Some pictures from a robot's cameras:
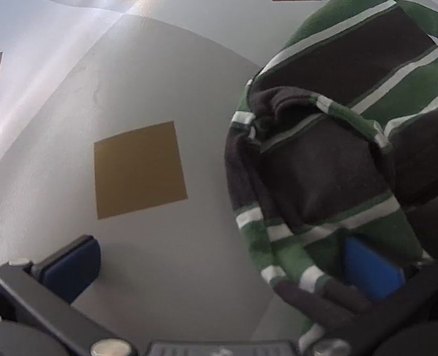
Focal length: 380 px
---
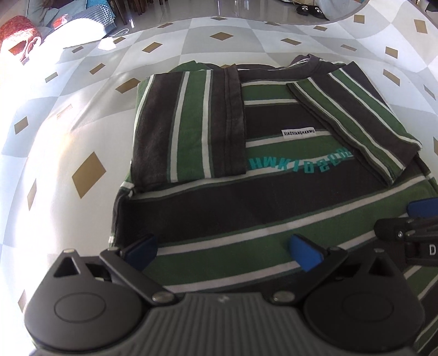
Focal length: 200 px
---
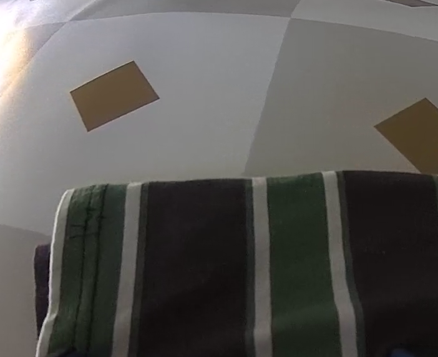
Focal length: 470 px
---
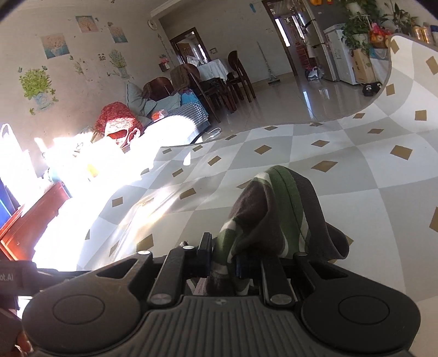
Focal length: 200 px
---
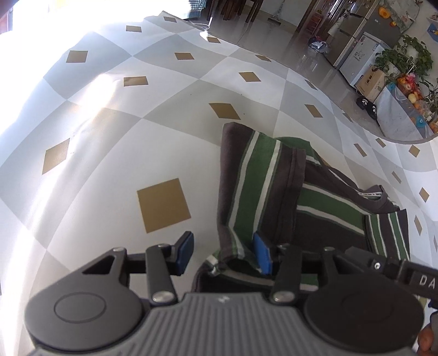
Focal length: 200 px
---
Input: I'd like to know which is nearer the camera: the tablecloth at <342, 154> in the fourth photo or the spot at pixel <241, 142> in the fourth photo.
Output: tablecloth at <342, 154> in the fourth photo
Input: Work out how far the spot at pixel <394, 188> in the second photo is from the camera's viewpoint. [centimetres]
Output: 16
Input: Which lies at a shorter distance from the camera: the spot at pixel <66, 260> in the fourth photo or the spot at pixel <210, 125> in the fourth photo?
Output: spot at pixel <66, 260> in the fourth photo
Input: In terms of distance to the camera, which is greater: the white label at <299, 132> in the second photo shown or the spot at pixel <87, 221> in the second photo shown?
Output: white label at <299, 132> in the second photo shown
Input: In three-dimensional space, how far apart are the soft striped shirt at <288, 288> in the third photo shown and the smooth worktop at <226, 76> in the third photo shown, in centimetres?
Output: 14
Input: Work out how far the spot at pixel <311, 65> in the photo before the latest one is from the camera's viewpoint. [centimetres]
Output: 300
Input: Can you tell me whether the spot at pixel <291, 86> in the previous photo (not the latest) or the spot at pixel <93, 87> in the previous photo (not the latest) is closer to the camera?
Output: spot at pixel <93, 87> in the previous photo (not the latest)
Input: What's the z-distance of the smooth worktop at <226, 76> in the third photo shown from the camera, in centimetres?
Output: 26
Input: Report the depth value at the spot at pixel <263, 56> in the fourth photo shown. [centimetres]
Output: 379
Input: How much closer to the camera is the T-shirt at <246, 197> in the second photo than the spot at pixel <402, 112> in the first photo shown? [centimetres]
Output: 3
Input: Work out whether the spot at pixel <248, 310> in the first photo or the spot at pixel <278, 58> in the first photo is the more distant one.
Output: spot at pixel <278, 58> in the first photo
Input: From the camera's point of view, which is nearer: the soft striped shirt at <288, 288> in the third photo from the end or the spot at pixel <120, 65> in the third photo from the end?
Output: soft striped shirt at <288, 288> in the third photo from the end
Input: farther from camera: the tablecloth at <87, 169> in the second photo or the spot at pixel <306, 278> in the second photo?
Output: tablecloth at <87, 169> in the second photo
